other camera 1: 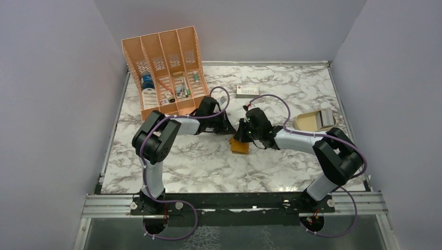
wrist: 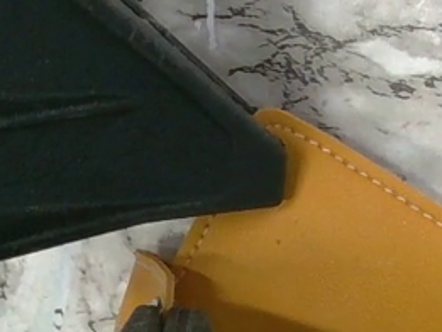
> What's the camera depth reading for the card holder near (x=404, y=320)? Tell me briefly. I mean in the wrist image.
Its depth is about 14.3cm.
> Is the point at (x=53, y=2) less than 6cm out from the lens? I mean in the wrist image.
no
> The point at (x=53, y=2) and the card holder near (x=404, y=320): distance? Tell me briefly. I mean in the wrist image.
That's roughly 8.7cm.
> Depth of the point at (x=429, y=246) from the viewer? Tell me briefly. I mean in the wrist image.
14.1cm or so.
